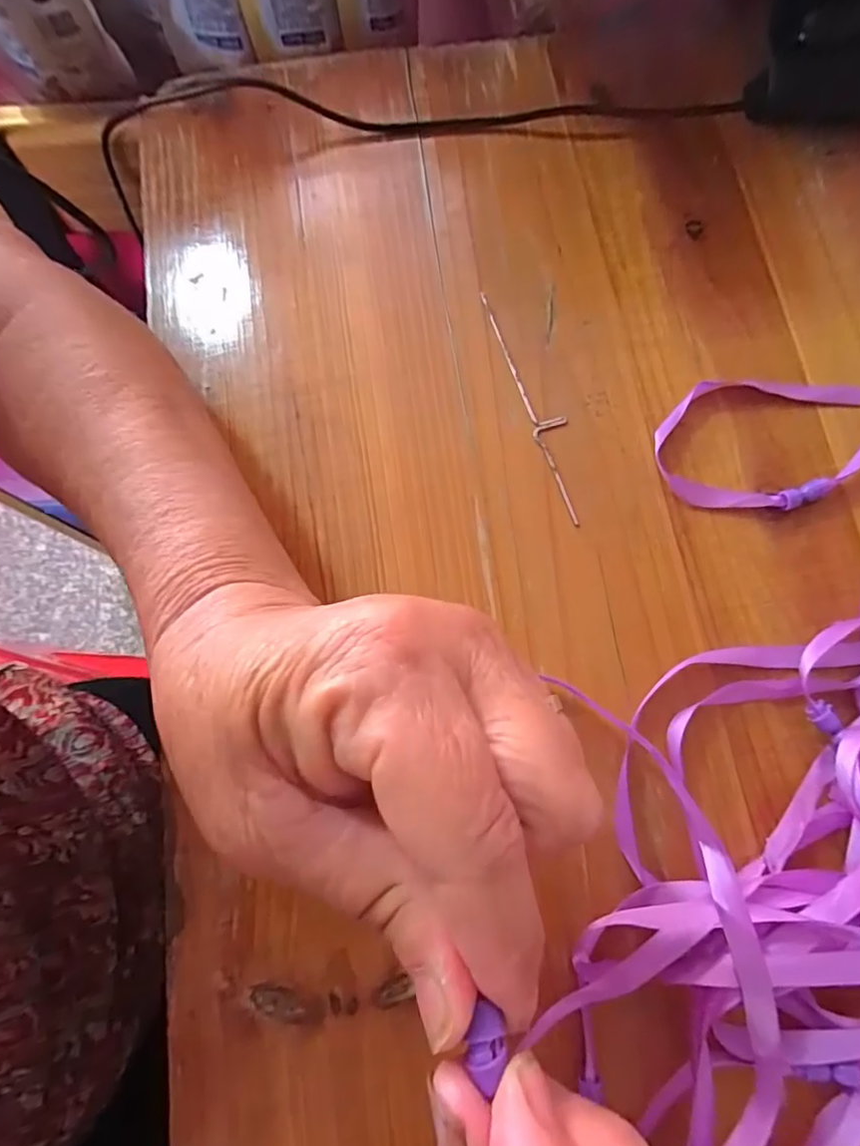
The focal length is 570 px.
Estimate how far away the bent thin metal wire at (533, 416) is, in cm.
25.9
